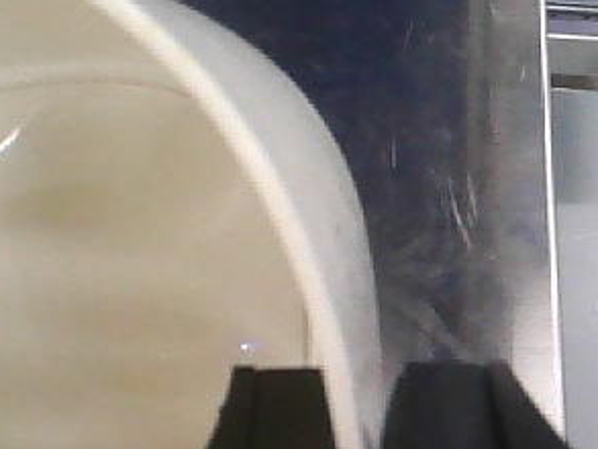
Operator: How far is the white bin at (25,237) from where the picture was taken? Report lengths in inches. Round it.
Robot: 7
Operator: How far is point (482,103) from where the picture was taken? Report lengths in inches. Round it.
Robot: 12
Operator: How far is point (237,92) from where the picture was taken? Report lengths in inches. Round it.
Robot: 4
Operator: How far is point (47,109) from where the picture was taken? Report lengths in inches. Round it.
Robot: 7
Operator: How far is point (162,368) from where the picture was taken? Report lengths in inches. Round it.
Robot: 7
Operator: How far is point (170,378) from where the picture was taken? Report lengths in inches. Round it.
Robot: 7
